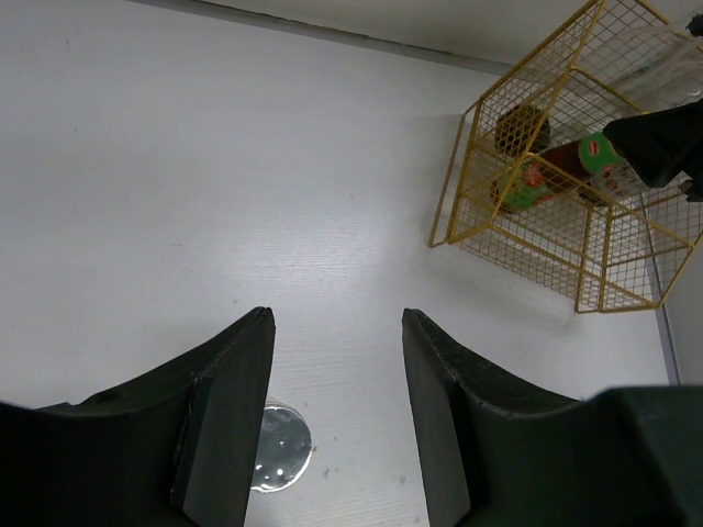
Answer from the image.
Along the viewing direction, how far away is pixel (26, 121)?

406 millimeters from the camera.

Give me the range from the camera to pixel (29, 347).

373 millimeters or so.

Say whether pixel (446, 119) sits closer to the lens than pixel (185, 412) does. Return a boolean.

false

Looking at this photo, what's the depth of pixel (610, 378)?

That's 609 millimeters.

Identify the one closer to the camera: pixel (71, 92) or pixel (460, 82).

That's pixel (71, 92).

